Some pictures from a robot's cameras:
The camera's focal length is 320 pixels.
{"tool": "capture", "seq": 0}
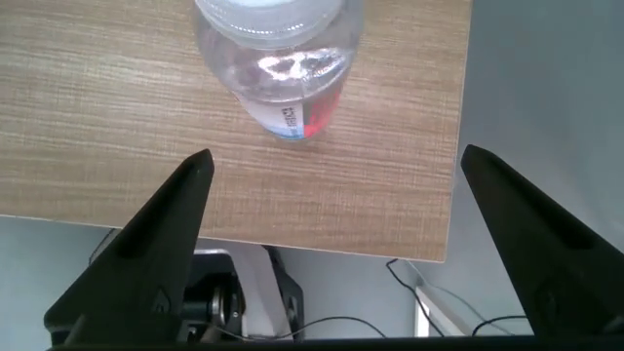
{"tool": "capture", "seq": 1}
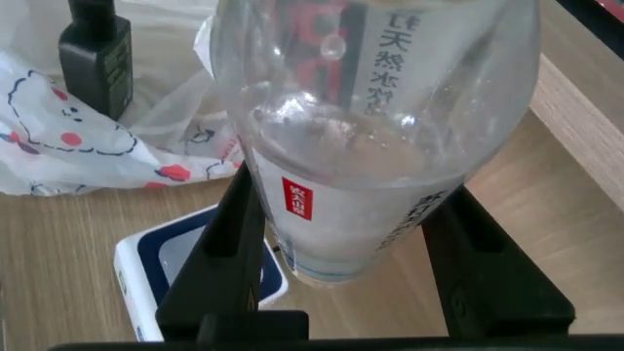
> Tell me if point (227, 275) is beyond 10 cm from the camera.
No.
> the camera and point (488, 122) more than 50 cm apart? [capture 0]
Yes.
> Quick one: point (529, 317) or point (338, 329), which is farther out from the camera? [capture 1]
Point (338, 329).
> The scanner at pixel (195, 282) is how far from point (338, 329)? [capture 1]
Roughly 29.0 cm.
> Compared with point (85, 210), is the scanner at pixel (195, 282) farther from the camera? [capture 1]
No.
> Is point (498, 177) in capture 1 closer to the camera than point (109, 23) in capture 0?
No.
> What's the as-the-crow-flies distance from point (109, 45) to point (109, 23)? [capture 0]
Roughly 1.8 cm.
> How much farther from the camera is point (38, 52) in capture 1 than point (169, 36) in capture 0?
6.5 cm.
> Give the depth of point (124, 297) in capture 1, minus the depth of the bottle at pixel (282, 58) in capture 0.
15.8 cm.
